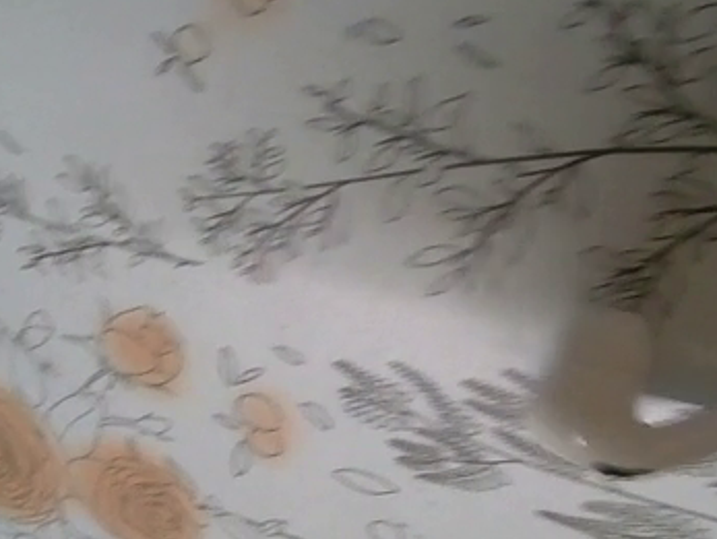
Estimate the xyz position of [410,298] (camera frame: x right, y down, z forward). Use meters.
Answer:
(0.008, 0.005, 0.127)

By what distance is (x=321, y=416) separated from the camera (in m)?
0.142

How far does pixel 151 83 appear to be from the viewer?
5.17 inches

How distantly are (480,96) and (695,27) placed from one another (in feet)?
0.090

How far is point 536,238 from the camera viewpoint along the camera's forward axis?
11.6cm

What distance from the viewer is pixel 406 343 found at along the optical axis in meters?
0.130

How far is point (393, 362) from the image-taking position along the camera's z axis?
132 millimetres

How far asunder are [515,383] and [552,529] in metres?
0.028

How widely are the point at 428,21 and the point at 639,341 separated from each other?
5.3cm

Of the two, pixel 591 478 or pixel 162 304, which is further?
pixel 162 304

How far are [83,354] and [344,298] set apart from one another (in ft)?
0.197

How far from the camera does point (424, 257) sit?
0.124 metres

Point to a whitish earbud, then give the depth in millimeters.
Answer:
[600,403], 116 millimeters

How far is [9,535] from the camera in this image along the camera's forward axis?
19.0 cm

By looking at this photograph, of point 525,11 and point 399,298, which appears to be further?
point 399,298

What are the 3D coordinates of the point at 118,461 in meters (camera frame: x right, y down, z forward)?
(-0.050, 0.040, 0.166)

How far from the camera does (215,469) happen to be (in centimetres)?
15.6

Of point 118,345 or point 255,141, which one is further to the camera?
point 118,345
